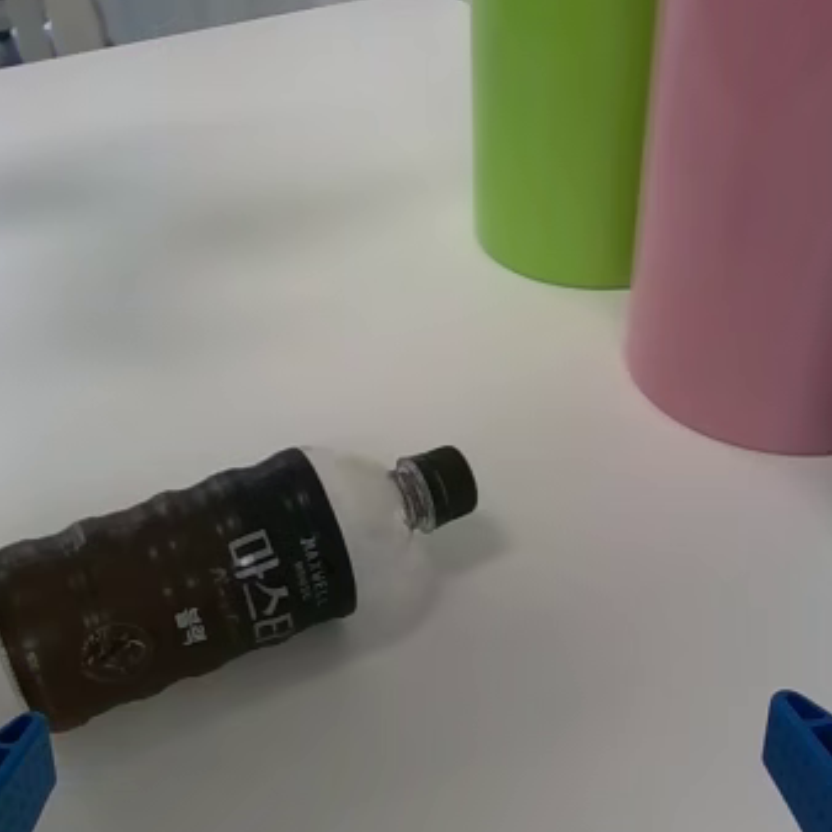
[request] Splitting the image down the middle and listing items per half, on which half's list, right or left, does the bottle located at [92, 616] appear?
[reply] left
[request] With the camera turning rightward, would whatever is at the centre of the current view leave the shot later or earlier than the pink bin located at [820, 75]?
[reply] earlier
